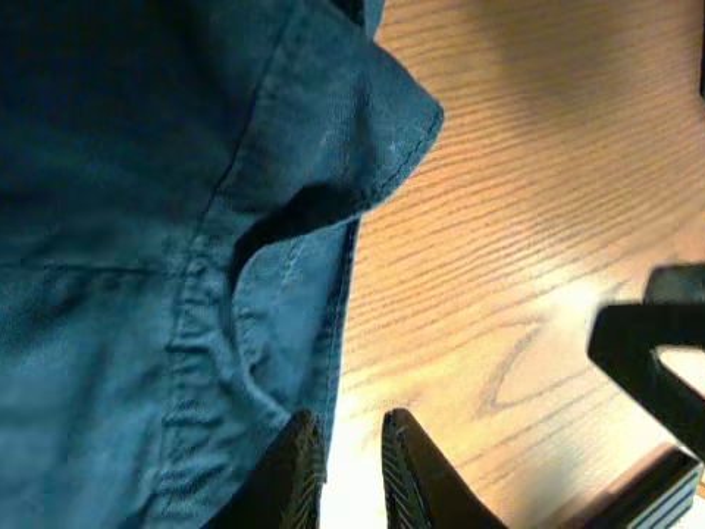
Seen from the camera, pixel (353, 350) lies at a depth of 20.6 centimetres.
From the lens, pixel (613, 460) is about 36.5 centimetres away.
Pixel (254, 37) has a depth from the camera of 14.1 centimetres.
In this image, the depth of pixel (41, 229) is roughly 13.5 centimetres.
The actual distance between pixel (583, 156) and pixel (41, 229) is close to 23.9 centimetres.
